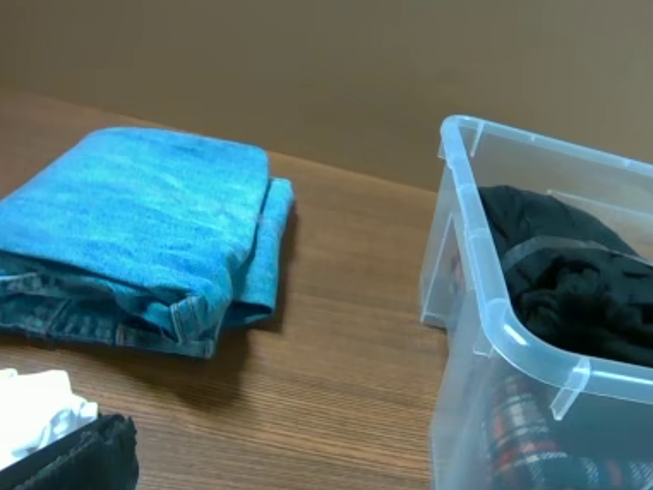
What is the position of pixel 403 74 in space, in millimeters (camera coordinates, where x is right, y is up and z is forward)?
(79, 173, 560)

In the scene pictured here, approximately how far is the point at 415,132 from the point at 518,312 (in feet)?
1.118

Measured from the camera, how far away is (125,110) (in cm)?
63.4

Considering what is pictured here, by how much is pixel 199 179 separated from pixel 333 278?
12.9cm

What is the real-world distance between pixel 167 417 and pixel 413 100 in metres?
0.398

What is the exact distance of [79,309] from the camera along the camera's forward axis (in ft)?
1.072

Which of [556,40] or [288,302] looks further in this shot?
[556,40]

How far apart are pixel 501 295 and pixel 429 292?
0.196m

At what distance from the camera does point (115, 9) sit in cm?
58.1

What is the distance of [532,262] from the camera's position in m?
0.299

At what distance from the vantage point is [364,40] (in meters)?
0.550

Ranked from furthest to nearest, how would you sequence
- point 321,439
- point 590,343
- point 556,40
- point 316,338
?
point 556,40 → point 316,338 → point 321,439 → point 590,343

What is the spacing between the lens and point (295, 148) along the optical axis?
0.623 meters

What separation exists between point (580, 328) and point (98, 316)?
0.851 ft

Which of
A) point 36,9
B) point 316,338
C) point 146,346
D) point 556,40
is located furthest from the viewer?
point 36,9

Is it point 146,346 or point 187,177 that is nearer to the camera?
point 146,346

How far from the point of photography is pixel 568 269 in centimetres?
27.9

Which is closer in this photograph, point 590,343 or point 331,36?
point 590,343

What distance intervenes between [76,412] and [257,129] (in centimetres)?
39.9

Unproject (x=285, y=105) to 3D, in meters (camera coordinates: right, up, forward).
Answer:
(-0.041, 0.147, 0.599)

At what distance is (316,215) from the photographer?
1.725 ft

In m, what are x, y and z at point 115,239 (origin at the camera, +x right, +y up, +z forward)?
(-0.121, 0.003, 0.346)

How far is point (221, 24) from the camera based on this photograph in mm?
569
